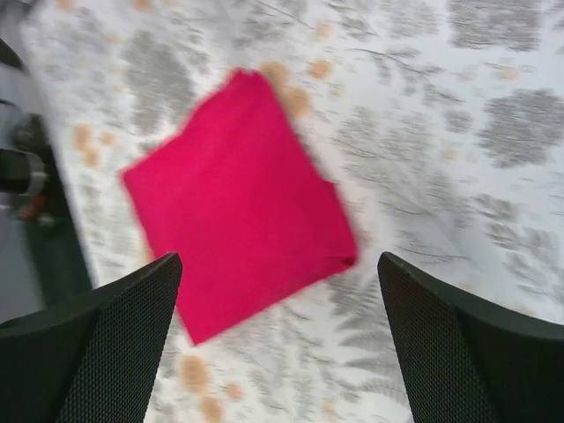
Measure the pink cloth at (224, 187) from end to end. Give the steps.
True size ≈ 21.4 cm
Edges: (191, 119), (280, 298)
Apparent size = √((280 − 191)² + (298 − 119)²) = 200 px
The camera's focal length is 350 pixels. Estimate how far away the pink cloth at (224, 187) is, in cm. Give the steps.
Depth = focal length × true size ÷ apparent size = 350 × 21.4 ÷ 200 = 37.4 cm
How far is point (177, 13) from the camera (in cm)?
41.9
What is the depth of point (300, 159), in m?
0.329
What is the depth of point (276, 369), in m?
0.337
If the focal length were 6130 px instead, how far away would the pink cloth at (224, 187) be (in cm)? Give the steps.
Depth = focal length × true size ÷ apparent size = 6130 × 21.4 ÷ 200 = 655.9 cm
